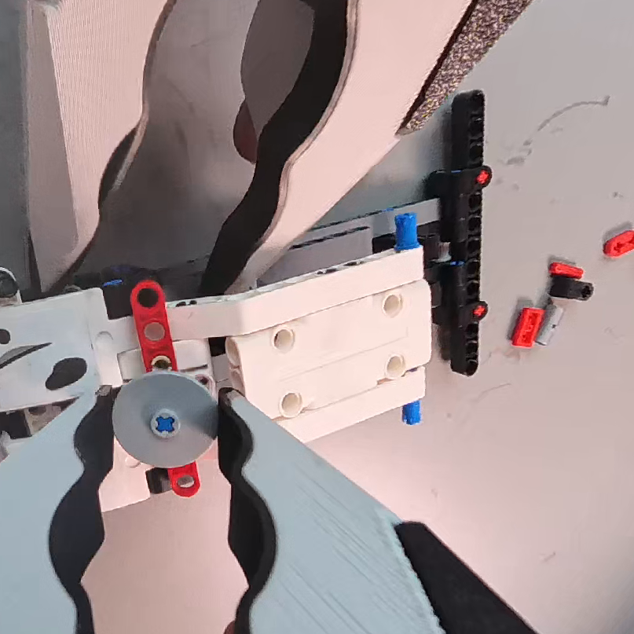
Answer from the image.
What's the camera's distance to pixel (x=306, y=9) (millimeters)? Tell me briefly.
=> In camera coordinates, pixel (x=306, y=9) has a depth of 160 millimeters.
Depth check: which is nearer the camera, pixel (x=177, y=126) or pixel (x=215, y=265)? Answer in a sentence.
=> When pixel (x=177, y=126) and pixel (x=215, y=265) are compared by distance to the camera, the closer is pixel (x=215, y=265).
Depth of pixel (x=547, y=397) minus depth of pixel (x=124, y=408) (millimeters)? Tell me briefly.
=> The range offset of pixel (x=547, y=397) beyond pixel (x=124, y=408) is 192 millimeters.
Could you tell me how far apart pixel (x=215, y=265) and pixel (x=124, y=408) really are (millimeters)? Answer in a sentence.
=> Measured in 3D, the distance from pixel (x=215, y=265) to pixel (x=124, y=408) is 51 millimeters.
